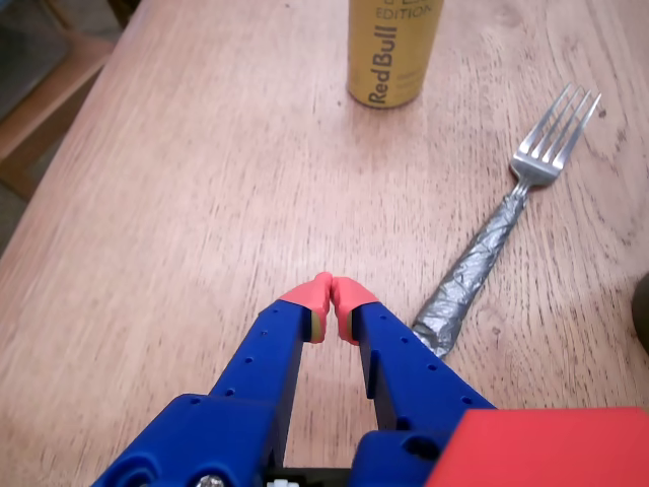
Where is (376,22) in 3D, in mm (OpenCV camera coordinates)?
(15, -111, 334)

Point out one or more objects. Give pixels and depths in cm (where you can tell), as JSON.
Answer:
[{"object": "fork", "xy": [504, 227]}, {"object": "can", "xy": [393, 51], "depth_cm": 35.0}, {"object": "table", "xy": [152, 255]}]

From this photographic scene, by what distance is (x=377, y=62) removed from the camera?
361 mm

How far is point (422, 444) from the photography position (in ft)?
0.320

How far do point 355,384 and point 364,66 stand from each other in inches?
7.19

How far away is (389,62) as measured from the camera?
35.9 centimetres

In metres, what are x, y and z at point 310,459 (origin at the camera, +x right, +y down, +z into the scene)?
(-0.014, 0.085, 0.255)

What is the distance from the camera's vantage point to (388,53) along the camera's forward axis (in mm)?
352

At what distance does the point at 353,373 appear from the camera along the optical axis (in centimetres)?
27.9

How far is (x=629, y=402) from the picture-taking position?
0.905ft

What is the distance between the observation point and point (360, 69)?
0.375 meters

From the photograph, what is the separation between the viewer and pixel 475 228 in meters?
0.339
